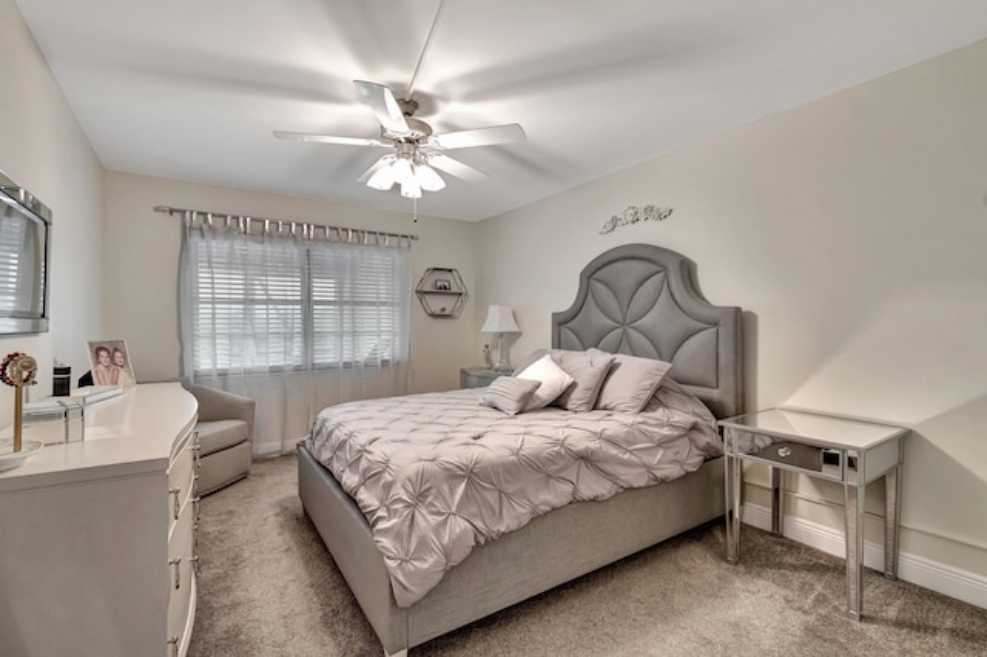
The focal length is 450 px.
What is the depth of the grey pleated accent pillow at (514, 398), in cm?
276.8
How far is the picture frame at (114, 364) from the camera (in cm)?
251.8
